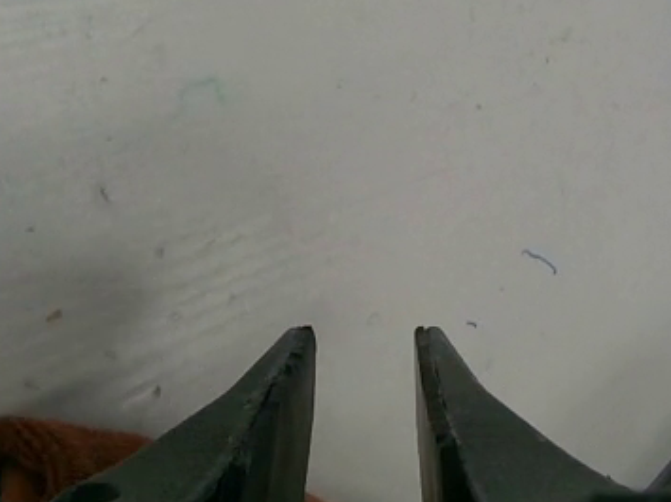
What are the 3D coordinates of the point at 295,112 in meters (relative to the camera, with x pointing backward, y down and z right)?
(-0.207, -0.039, -0.011)

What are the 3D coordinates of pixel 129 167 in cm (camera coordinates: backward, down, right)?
(-17.9, -2.0, -4.8)

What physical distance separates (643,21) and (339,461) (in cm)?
24.0

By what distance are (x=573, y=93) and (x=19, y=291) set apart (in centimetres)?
21.8

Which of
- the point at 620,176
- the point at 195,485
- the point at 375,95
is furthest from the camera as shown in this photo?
the point at 620,176

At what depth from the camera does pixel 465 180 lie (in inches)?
9.93

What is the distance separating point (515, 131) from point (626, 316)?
0.112 meters

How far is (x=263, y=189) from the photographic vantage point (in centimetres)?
20.2

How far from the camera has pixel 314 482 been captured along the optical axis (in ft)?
0.716

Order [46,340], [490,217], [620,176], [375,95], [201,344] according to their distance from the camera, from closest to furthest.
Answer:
[46,340], [201,344], [375,95], [490,217], [620,176]

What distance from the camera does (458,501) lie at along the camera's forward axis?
0.070m

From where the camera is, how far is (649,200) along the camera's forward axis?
0.330 metres

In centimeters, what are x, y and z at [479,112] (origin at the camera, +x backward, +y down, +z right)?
(-25.5, -4.9, 5.1)

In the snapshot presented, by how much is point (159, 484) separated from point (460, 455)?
3.2 cm

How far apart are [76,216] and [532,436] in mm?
121

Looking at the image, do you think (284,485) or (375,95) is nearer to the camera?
(284,485)

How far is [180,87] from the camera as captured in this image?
0.186m

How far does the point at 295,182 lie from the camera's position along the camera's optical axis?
8.22 inches

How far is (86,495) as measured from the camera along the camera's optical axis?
0.075 m

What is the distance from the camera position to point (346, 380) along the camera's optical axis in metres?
0.223

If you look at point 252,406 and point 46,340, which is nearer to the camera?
point 252,406

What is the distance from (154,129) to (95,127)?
0.047ft
